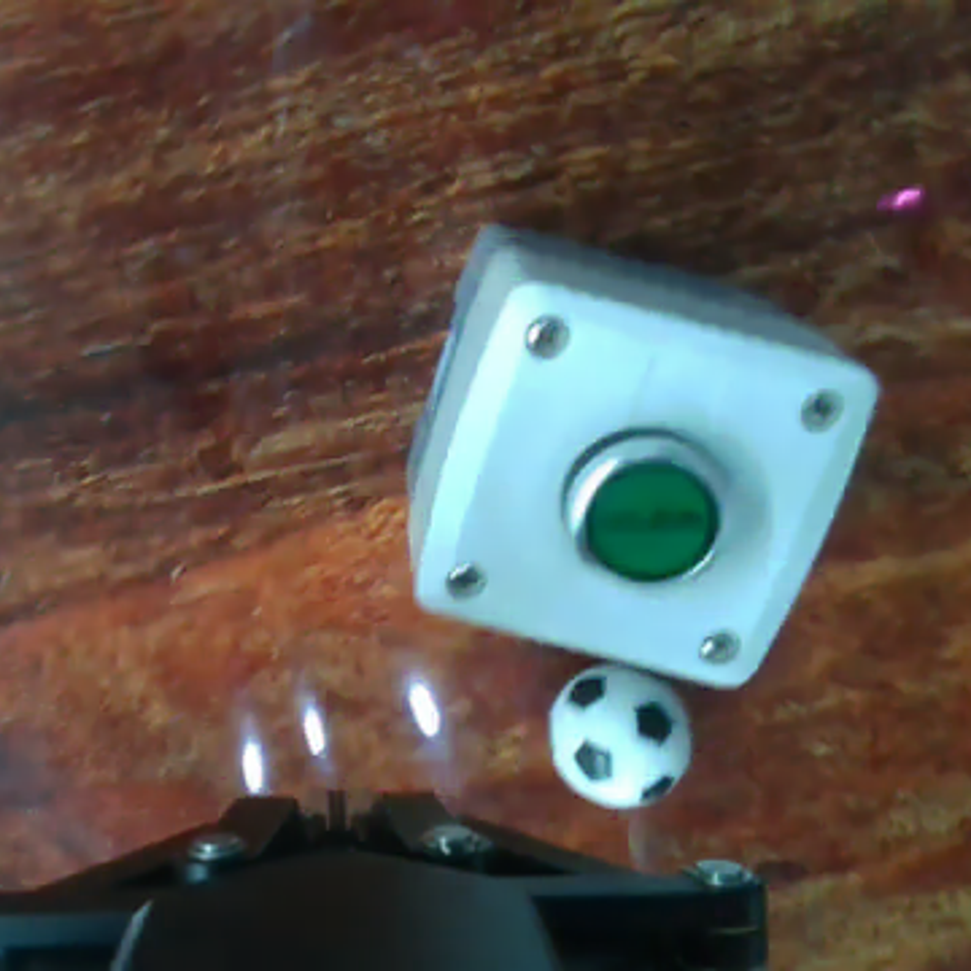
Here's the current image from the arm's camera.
(1) Which way should the gripper drift, right or left, to bump into the green button at [651, 530]?
Solution: Right
(2) If you push the green button at [651, 530] toward the centre of the photo, on which side of it are you, right or left?
Solution: Right
